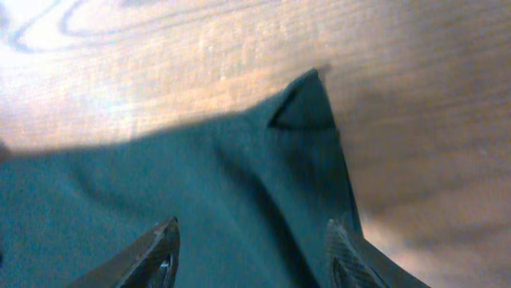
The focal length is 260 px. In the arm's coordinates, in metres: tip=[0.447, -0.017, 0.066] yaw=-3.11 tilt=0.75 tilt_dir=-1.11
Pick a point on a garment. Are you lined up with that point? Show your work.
Garment: pixel (242, 172)
Where the gripper would land, going straight down: (295, 225)
Offset right in the image ≈ -0.036 m
Offset up in the image ≈ 0.035 m
Image right, in the arm's axes = (cos(yaw), sin(yaw)) = (cos(-3.11), sin(-3.11)) = (-1.000, -0.032)
Image up, in the arm's axes = (-sin(yaw), cos(yaw)) = (0.032, -1.000)
Move = offset right * image right + offset up * image up = -0.036 * (-1.000, -0.032) + 0.035 * (0.032, -1.000) = (0.037, -0.034) m
Target = tip + move = (0.447, -0.017) + (0.037, -0.034) = (0.484, -0.051) m
Distance to move = sqrt(0.037^2 + (-0.034)^2) = 0.050 m
Lined up (within 0.02 m)? 0.050 >= 0.02, so no
